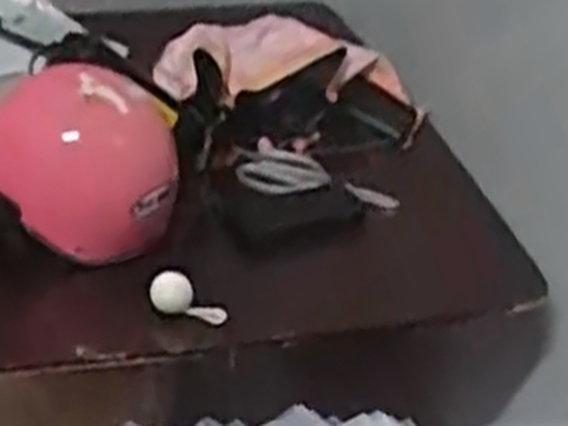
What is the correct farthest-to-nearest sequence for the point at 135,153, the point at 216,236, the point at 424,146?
1. the point at 424,146
2. the point at 216,236
3. the point at 135,153

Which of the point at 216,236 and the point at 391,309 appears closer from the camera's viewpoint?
the point at 391,309

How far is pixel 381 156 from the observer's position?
1.596 m

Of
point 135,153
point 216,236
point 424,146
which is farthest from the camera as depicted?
point 424,146

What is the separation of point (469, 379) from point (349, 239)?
0.707 ft

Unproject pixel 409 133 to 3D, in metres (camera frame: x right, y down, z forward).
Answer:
(0.179, -0.113, 1.639)

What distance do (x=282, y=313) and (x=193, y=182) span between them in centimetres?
46.6

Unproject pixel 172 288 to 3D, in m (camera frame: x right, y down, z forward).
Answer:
(-0.118, 0.080, 1.181)

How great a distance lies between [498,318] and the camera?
1274mm

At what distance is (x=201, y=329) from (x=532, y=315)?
388 millimetres

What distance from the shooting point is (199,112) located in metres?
1.580

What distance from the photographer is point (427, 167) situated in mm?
1612

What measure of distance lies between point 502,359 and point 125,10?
48.96 inches

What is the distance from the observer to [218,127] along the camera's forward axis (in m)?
1.596

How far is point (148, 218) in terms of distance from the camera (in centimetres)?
127.8

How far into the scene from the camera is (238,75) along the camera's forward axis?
1.574 meters

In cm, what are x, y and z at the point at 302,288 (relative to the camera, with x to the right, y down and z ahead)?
(2.0, 8.1, 120.9)

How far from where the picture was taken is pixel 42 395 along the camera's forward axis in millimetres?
1420

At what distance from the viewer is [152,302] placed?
1.186 meters

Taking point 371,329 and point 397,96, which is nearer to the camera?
point 371,329

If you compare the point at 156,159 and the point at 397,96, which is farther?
the point at 397,96

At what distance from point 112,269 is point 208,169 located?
282mm

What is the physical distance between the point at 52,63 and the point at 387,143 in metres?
0.537
